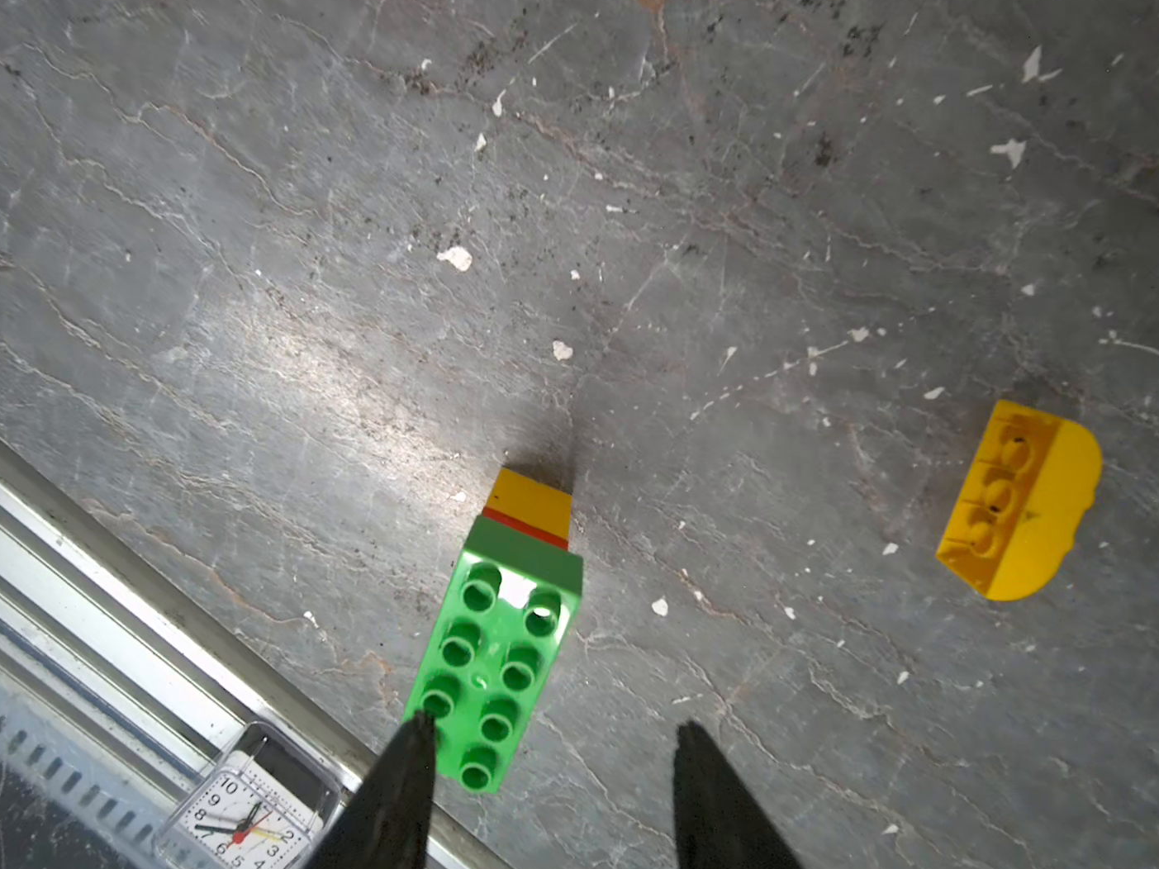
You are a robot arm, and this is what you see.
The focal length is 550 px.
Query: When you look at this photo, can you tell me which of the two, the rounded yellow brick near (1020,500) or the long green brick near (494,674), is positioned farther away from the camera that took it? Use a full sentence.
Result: Of the pair the rounded yellow brick near (1020,500) and the long green brick near (494,674), the one farther out is the rounded yellow brick.
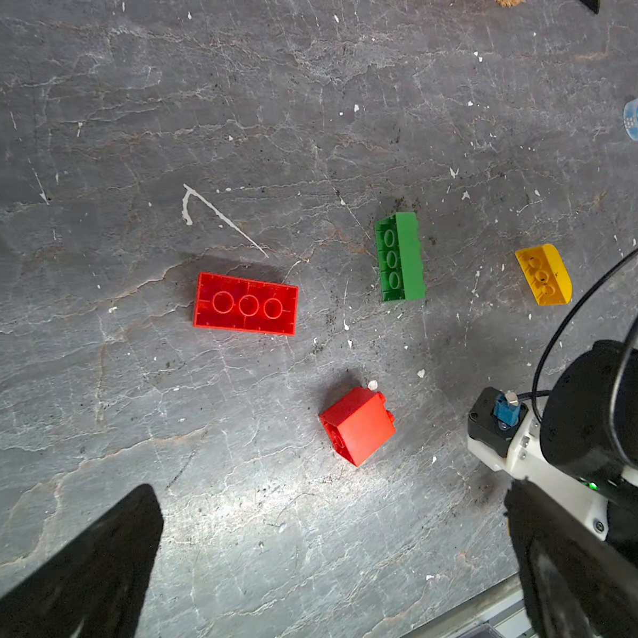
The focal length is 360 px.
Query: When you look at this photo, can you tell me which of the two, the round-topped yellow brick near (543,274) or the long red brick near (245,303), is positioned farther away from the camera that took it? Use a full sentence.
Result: Of the pair the round-topped yellow brick near (543,274) and the long red brick near (245,303), the one farther out is the round-topped yellow brick.
